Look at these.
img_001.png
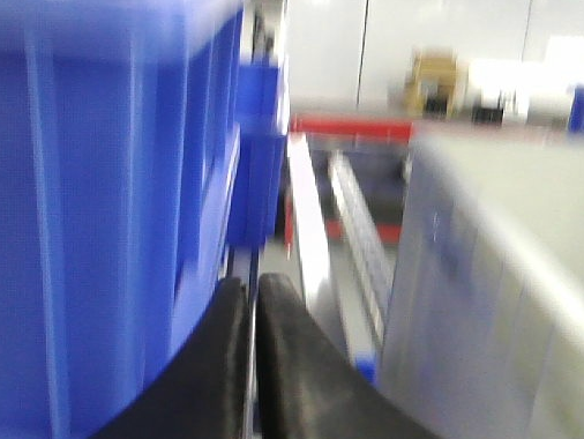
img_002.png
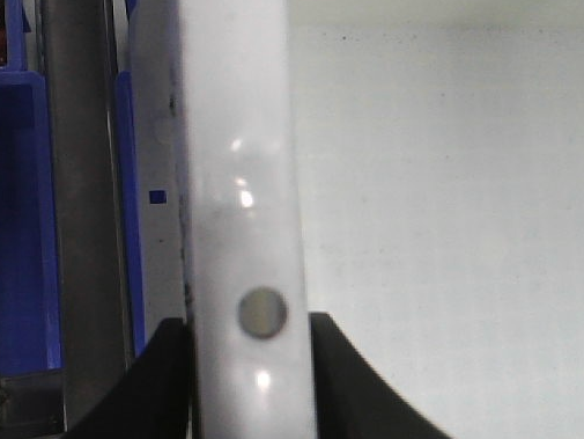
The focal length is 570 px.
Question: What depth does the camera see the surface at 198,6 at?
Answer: 3.3 in.

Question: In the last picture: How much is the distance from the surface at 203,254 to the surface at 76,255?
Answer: 10.2 in.

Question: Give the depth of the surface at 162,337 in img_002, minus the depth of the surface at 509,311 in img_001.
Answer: -6.6 in.

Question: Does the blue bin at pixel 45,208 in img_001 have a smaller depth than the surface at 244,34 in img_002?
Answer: No.

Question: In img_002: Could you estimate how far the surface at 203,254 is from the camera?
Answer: 3.2 in.

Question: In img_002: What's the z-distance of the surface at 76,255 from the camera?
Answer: 12.4 in.

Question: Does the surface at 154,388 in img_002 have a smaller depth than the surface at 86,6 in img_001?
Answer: Yes.

